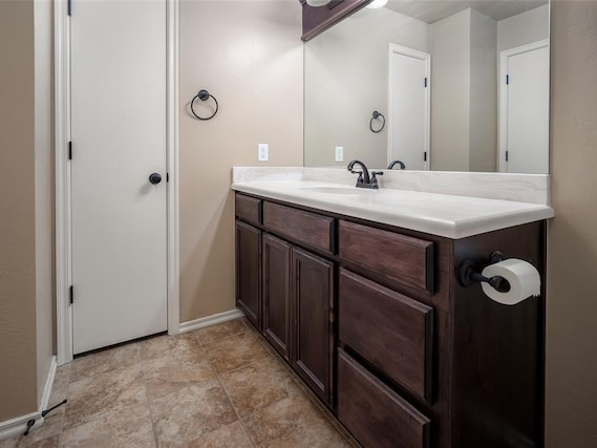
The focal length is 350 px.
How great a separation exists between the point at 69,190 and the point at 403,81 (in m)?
1.75

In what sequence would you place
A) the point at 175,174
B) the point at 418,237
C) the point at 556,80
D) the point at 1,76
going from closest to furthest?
the point at 418,237 → the point at 556,80 → the point at 1,76 → the point at 175,174

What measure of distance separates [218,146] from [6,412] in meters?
1.54

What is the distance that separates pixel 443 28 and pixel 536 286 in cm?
124

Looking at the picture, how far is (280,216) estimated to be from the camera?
63.1 inches

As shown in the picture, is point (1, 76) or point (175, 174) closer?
point (1, 76)

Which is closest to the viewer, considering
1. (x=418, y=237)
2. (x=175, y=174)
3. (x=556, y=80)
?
(x=418, y=237)

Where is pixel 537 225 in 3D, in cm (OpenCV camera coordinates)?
(74, 0, 106)

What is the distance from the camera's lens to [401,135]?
5.81ft

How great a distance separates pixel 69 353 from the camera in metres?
1.84

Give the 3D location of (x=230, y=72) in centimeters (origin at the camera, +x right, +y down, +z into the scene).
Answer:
(-41, -91, 214)

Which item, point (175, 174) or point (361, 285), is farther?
point (175, 174)

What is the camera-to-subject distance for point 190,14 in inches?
78.4

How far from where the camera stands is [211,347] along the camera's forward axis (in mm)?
1963

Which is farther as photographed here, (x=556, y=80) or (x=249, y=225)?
(x=249, y=225)

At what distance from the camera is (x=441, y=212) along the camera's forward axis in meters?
0.93

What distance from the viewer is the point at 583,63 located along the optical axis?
0.99m

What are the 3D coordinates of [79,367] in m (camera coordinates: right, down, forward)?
(-1.09, 0.71, 1.79)

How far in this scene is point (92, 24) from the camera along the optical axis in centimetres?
176

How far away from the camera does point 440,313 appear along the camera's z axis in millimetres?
835

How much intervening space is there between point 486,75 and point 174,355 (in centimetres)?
195

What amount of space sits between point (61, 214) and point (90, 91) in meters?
0.62

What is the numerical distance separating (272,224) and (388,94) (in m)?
0.95
